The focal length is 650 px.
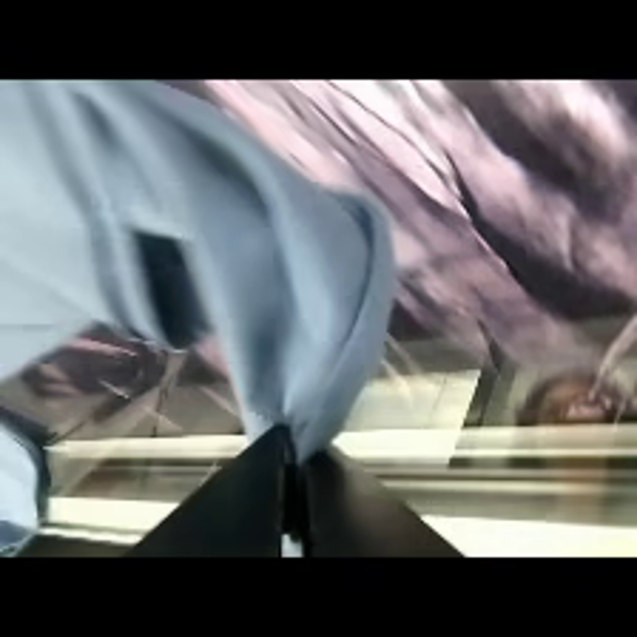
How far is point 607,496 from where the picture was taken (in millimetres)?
231

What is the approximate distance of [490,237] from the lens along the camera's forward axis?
0.599ft

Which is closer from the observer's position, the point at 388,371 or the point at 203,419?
the point at 388,371

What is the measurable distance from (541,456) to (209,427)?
0.478 ft

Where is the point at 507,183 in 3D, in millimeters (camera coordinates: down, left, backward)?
(-44, -60, -170)

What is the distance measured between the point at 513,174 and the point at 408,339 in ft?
0.23

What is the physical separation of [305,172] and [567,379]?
10.4cm

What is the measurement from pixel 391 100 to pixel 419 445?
134 mm

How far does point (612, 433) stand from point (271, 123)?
145 mm

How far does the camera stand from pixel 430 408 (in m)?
0.24

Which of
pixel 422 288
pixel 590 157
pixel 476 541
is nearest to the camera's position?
pixel 590 157

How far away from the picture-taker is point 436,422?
0.24 m

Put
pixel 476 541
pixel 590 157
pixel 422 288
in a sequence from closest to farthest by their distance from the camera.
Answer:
pixel 590 157 < pixel 422 288 < pixel 476 541

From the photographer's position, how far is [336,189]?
19.2 cm

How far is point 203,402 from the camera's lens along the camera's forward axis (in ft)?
0.96

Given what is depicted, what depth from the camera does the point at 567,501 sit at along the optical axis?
0.789ft

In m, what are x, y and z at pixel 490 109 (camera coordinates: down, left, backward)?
(-0.059, -0.052, -0.159)

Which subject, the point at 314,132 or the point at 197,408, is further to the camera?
the point at 197,408

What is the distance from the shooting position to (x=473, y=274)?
0.19 meters

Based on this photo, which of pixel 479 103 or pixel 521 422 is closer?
pixel 479 103

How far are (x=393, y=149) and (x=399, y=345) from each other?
71 mm

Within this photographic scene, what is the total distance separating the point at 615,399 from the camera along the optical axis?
0.20 metres

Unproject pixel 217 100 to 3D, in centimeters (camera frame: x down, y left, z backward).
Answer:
(-7.4, 1.7, -19.0)
